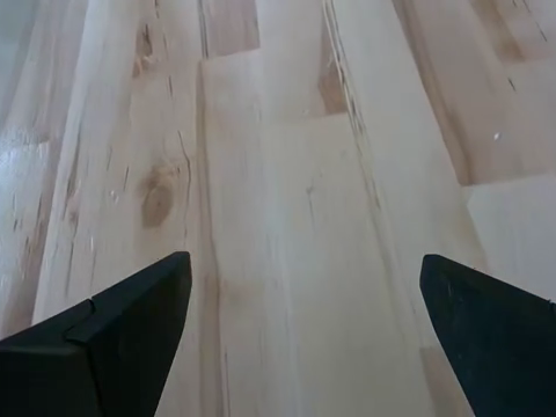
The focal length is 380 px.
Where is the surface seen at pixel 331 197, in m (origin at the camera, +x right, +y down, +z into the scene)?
(0.027, -0.006, 0.190)

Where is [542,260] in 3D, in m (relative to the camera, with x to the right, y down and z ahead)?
(0.114, 0.022, 0.162)

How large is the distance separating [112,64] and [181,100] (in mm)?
68

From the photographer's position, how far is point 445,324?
0.09 metres

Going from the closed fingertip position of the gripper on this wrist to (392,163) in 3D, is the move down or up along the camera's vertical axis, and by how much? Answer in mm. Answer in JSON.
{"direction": "up", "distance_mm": 43}

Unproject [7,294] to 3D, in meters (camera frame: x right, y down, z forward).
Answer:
(-0.143, 0.046, 0.194)

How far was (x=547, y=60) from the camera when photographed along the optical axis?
20.5cm

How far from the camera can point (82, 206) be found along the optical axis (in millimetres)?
210

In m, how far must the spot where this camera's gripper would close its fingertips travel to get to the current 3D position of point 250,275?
0.07

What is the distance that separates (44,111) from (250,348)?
21.0cm

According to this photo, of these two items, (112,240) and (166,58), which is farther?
(166,58)

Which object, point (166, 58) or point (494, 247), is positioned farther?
point (166, 58)

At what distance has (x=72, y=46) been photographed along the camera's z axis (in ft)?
0.90

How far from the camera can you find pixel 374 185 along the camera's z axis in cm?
18.9

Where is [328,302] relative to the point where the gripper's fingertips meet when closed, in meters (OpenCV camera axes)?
(0.014, 0.022, 0.058)

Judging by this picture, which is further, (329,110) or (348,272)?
(329,110)

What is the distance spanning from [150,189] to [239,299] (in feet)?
0.27

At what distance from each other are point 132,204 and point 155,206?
14mm

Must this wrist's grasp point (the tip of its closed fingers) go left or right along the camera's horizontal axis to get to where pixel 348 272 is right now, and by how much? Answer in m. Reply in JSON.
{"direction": "right", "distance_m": 0.024}

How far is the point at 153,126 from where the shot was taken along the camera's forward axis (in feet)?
0.75

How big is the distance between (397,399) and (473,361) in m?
0.08

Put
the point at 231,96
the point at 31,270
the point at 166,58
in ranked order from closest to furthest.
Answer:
the point at 31,270 → the point at 231,96 → the point at 166,58

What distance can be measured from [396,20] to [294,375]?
0.21 m

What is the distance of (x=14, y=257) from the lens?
0.665ft

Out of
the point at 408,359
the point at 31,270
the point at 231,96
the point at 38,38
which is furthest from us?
the point at 38,38

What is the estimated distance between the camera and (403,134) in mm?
199

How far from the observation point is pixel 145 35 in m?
0.27
